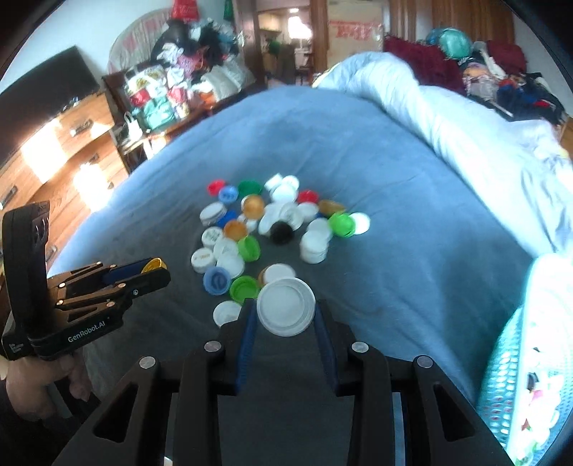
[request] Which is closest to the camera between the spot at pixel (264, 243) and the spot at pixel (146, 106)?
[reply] the spot at pixel (264, 243)
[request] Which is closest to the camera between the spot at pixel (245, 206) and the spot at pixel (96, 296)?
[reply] the spot at pixel (96, 296)
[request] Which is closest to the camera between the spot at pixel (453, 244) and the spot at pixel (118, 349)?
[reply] the spot at pixel (118, 349)
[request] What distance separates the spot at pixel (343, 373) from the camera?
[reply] 0.066 metres
